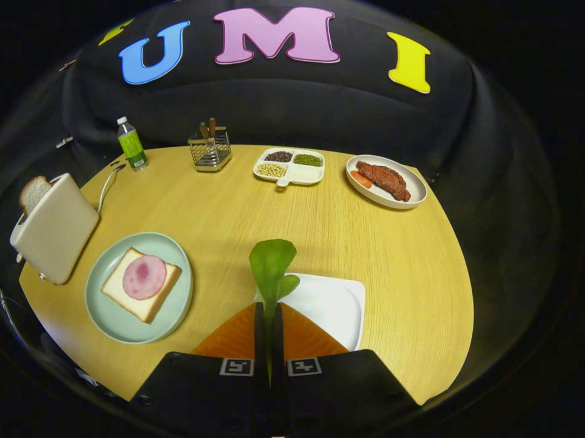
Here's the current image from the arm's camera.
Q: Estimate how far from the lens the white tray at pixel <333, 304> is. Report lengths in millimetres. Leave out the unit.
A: 224
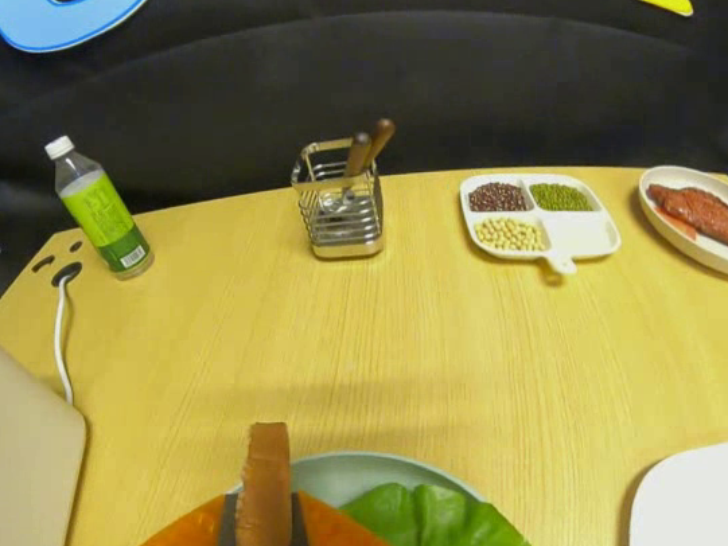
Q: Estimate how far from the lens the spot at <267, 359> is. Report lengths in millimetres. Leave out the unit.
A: 350
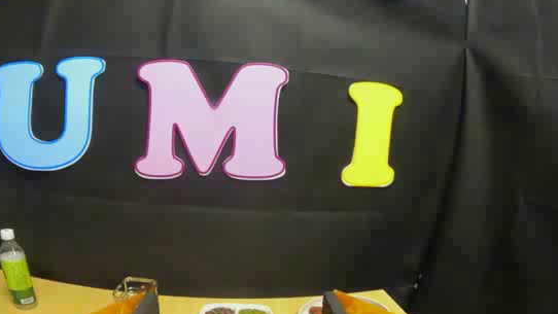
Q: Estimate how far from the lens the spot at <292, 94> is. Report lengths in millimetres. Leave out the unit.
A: 802
